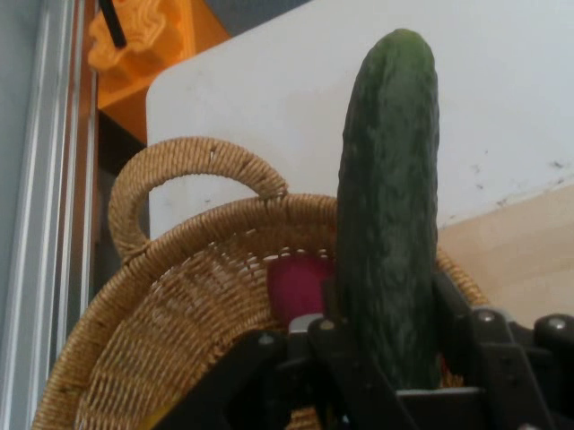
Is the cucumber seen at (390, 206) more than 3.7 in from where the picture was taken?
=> Yep
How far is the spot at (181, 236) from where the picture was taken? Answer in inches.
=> 12.5 in
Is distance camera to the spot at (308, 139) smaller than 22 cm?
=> Nope
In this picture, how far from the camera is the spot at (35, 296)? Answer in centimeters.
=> 53.8 cm
